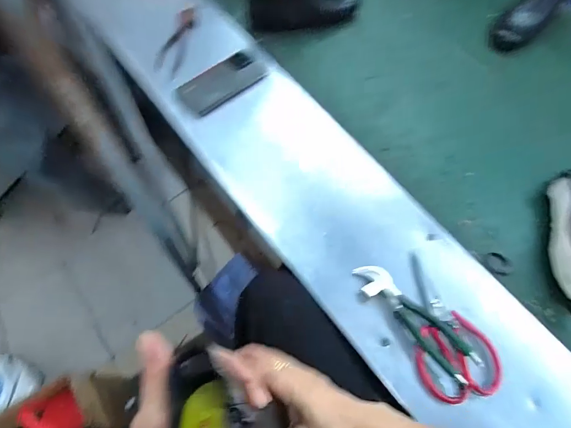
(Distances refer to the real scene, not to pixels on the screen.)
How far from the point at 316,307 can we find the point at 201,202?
0.90m

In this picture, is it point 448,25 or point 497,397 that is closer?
point 497,397

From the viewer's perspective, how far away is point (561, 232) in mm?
572

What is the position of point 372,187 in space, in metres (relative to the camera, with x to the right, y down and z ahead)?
(0.143, -0.043, 0.590)

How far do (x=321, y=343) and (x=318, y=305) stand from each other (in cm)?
5.2

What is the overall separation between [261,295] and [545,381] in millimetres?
390

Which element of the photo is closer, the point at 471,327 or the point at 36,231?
the point at 471,327

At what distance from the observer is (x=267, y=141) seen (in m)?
0.63

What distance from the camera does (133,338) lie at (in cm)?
122.7

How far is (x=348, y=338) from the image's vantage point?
500 mm

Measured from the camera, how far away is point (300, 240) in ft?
1.85

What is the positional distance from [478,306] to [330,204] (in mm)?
257

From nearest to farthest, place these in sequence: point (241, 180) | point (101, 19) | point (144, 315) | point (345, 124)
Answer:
point (241, 180) < point (345, 124) < point (101, 19) < point (144, 315)

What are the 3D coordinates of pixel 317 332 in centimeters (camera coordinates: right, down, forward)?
(4.4, 16.7, 50.7)

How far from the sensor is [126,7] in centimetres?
81.0

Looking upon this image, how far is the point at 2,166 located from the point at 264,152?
3.719ft

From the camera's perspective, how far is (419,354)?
489 millimetres

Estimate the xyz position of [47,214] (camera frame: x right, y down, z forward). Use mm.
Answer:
(-895, 3, 1359)

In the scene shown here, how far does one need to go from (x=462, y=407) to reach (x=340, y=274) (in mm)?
227

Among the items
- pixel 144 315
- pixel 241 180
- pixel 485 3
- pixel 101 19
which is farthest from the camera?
pixel 144 315

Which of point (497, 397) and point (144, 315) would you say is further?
point (144, 315)

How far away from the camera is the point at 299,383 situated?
1.158 feet

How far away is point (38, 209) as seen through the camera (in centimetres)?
135.1
